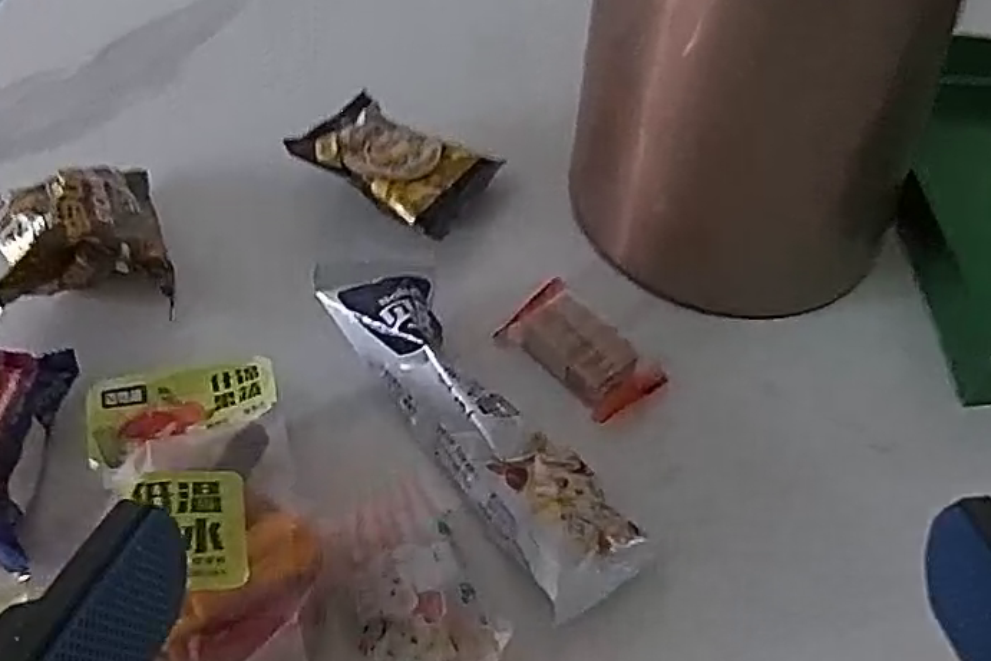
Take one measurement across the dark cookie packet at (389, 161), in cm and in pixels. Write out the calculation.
True size ≈ 7.8 cm
Edges: (315, 124), (472, 203)
Apparent size = √((472 - 315)² + (203 - 124)²) = 176 px
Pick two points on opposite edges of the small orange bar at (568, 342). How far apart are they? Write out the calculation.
True size ≈ 5.7 cm
Edges: (524, 305), (639, 402)
Apparent size = √((639 - 524)² + (402 - 305)²) = 150 px
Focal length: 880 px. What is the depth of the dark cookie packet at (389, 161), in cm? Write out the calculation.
Depth = focal length × true size / apparent size = 880 × 7.8 / 176 = 39.0 cm
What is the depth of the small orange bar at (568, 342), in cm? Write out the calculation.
Depth = focal length × true size / apparent size = 880 × 5.7 / 150 = 33.4 cm
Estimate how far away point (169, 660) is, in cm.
20.9
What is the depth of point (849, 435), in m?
0.318
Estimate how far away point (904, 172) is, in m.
0.334
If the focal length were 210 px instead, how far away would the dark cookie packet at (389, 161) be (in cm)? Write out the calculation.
Depth = focal length × true size / apparent size = 210 × 7.8 / 176 = 9.3 cm
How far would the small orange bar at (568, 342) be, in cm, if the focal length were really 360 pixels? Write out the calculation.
Depth = focal length × true size / apparent size = 360 × 5.7 / 150 = 13.7 cm
